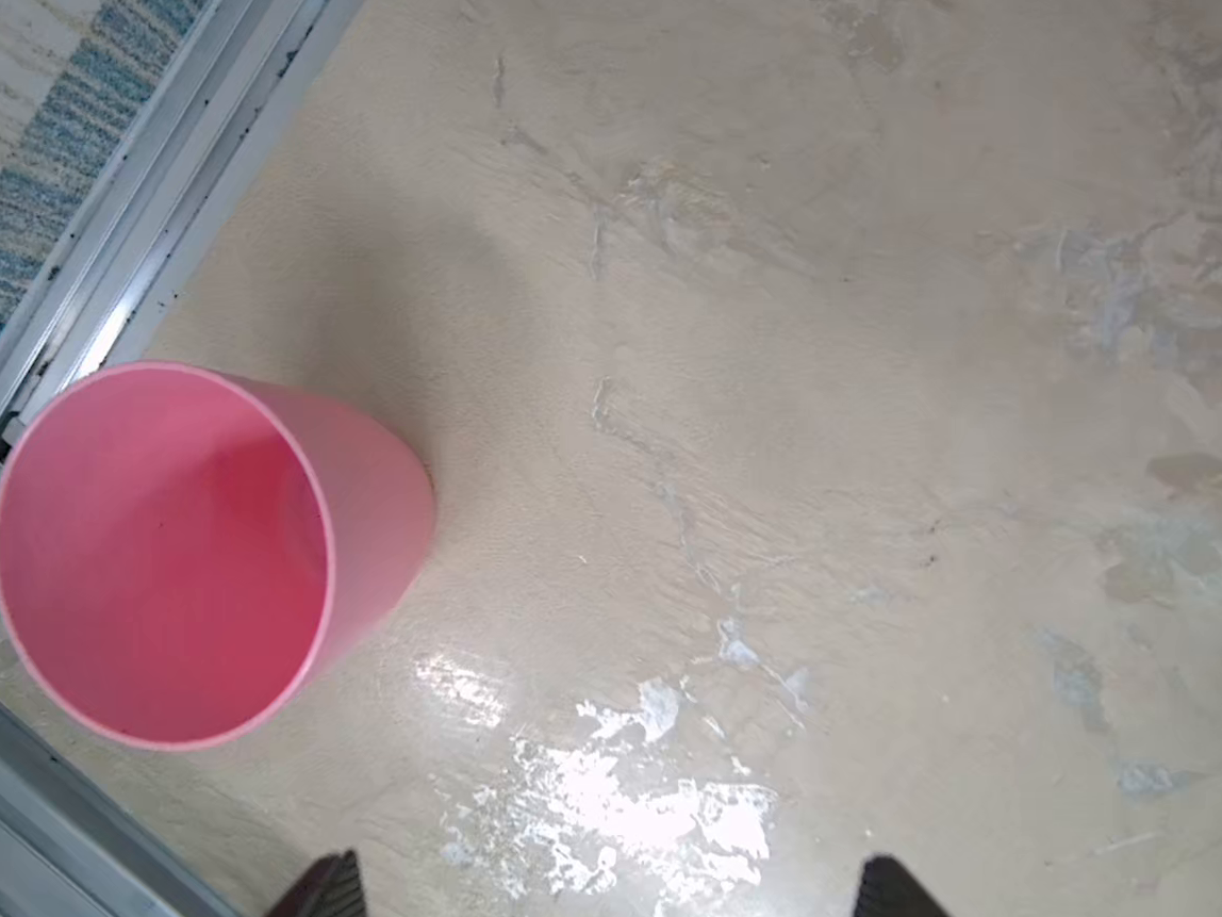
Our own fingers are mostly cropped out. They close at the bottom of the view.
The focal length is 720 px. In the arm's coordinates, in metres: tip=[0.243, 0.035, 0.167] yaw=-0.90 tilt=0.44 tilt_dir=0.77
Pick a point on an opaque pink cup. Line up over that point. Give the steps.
Opaque pink cup: at (150, 530)
Going straight down, the gripper lands at: (632, 630)
Gap right in the picture ≈ -0.135 m
Gap up in the picture ≈ 0.038 m
Picture right, in the arm's axes = (cos(yaw), sin(yaw)) = (cos(-0.90), sin(-0.90)) = (0.622, -0.783)
Picture up, in the arm's axes = (-sin(yaw), cos(yaw)) = (0.783, 0.622)
Move = gap right × picture right + gap up × picture up = -0.135 × (0.622, -0.783) + 0.038 × (0.783, 0.622) = (-0.054, 0.129) m
Target = tip + move = (0.243, 0.035) + (-0.054, 0.129) = (0.189, 0.164) m
Length of the move = √((-0.054)² + 0.129²) = 0.140 m
Lined up already (within 0.02 m)? 0.140 ≥ 0.02, so no
